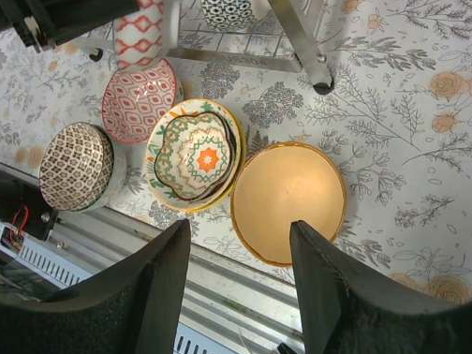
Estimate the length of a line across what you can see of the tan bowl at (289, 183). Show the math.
Physical size ≈ 11.2 cm
Edges: (236, 232), (338, 171)
Apparent size = sqrt((338 - 236)^2 + (232 - 171)^2) = 119 px
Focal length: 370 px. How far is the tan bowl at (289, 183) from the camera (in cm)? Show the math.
Distance from the camera = focal length * physical size / apparent size = 370 * 11.2 / 119 = 34.8 cm
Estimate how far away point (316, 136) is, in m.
0.406
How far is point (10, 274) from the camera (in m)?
0.574
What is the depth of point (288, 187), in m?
0.388
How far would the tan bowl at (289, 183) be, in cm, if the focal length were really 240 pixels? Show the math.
Distance from the camera = focal length * physical size / apparent size = 240 * 11.2 / 119 = 22.6 cm
